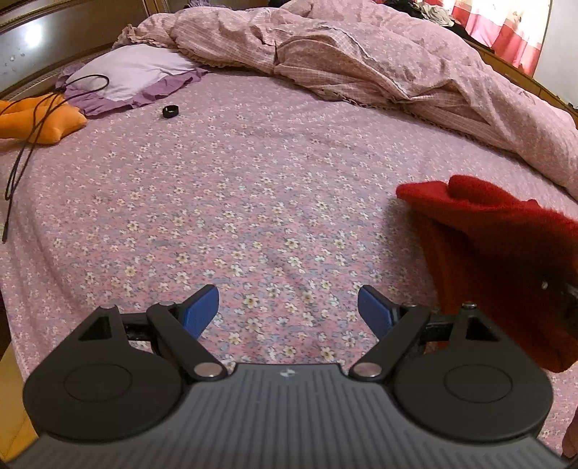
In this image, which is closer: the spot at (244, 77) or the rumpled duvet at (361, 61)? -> Should be the rumpled duvet at (361, 61).
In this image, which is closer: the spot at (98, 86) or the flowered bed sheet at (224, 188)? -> Should be the flowered bed sheet at (224, 188).
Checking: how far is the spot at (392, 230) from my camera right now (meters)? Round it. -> Somewhere near 0.28 meters.
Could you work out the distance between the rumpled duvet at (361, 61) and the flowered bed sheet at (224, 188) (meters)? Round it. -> Straight line: 0.46 meters.
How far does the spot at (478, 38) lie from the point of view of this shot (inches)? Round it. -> It's roughly 59 inches from the lens.
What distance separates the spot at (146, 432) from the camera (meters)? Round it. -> It's about 0.04 meters away.
